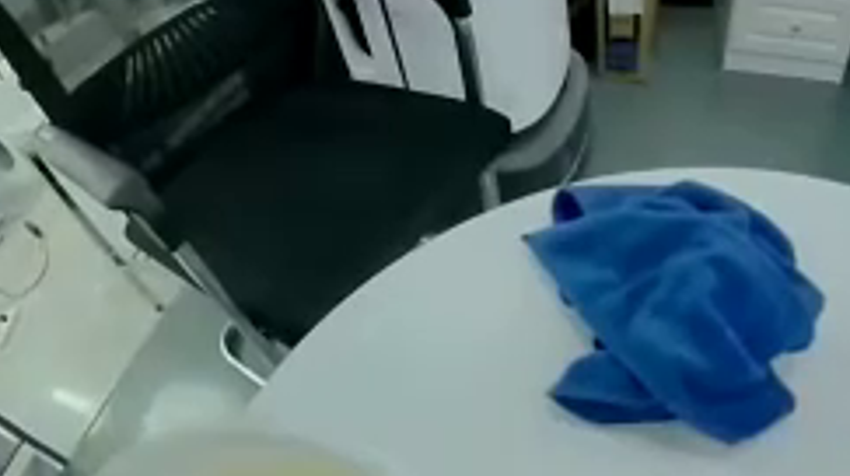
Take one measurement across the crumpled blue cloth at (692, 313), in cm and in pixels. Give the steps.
True size ≈ 10.5 cm
Endpoints: (571, 313), (820, 313)
Apparent size = 820 - 571 = 249 px
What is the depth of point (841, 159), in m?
1.21
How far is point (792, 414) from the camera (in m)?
0.20
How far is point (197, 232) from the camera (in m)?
0.70
